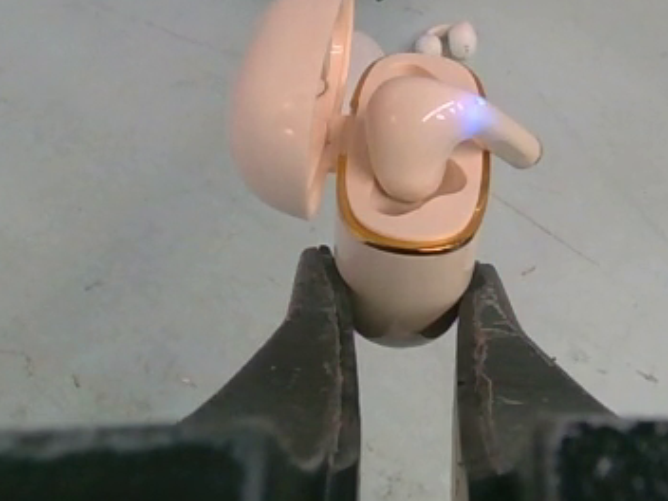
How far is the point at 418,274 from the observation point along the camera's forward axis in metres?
0.115

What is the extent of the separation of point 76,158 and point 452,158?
26.6 cm

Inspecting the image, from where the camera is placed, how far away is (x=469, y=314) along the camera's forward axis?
114 millimetres

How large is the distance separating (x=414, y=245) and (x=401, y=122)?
0.017 m

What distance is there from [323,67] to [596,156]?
24.9cm

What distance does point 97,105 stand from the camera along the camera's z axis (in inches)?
14.40

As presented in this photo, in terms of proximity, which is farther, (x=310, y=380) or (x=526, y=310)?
(x=526, y=310)

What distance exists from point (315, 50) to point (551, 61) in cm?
27.3

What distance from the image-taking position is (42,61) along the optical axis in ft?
1.249

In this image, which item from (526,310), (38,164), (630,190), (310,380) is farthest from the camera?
(38,164)

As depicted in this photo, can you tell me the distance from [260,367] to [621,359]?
0.730 ft

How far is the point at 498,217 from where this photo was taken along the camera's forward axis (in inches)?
12.64

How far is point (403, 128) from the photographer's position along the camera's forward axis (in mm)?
108

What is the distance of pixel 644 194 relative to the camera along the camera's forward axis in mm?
320

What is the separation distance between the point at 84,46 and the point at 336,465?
13.96 inches

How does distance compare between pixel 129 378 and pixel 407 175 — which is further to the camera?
pixel 129 378

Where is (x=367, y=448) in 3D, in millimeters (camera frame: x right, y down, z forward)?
(4, 22, 92)

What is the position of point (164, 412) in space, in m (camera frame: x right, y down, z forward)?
(-0.057, 0.055, 0.296)

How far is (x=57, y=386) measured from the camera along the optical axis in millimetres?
304

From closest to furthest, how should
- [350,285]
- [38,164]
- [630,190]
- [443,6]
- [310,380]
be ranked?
[310,380], [350,285], [630,190], [38,164], [443,6]

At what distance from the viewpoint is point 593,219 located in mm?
317

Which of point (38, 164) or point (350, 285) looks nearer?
point (350, 285)

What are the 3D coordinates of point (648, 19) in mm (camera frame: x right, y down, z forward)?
(149, -109, 365)
